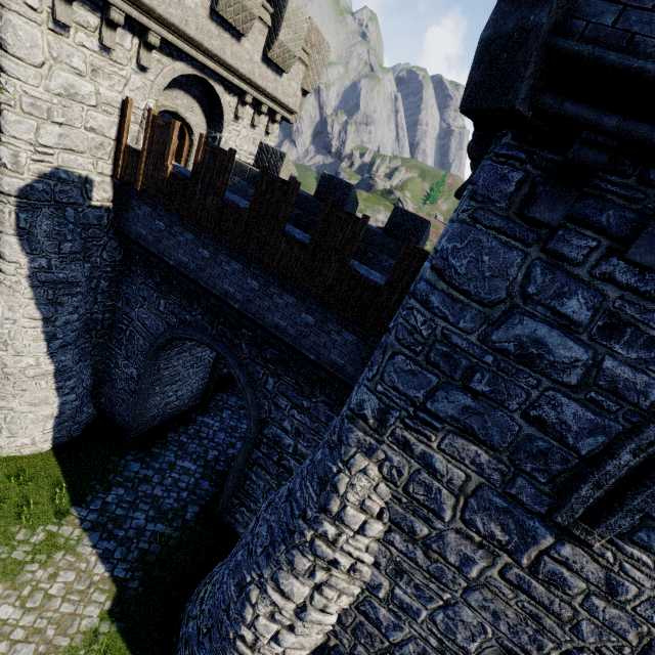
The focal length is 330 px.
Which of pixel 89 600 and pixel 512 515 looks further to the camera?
pixel 89 600

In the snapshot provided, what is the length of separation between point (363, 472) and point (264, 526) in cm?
296

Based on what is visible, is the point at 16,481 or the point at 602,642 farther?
the point at 16,481

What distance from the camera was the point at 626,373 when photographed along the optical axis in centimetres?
362

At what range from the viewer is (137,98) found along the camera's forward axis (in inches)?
376

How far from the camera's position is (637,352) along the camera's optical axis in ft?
11.6

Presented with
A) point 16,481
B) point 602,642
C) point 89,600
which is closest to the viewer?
point 602,642

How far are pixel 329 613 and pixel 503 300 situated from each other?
6463mm

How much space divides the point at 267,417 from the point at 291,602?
497 centimetres

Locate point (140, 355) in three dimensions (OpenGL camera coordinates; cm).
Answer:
(-715, -108, -1253)

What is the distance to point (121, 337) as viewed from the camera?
12.8 m

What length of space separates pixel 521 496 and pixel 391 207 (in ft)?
182

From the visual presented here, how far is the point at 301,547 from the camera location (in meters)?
5.93

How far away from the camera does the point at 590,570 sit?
422cm

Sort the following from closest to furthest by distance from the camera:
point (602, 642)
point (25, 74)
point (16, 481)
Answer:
point (602, 642) → point (25, 74) → point (16, 481)

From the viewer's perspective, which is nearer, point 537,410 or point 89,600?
point 537,410

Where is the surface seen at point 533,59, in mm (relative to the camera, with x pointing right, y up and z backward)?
(1873, 2431, -2975)

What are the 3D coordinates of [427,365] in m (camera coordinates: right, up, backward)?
(1.39, -0.53, -4.56)

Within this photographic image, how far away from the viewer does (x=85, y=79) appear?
8.34 metres

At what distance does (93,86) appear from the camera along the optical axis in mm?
8555

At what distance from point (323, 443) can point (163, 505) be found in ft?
32.1

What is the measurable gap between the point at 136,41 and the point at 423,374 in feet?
37.3

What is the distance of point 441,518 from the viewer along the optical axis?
496 centimetres
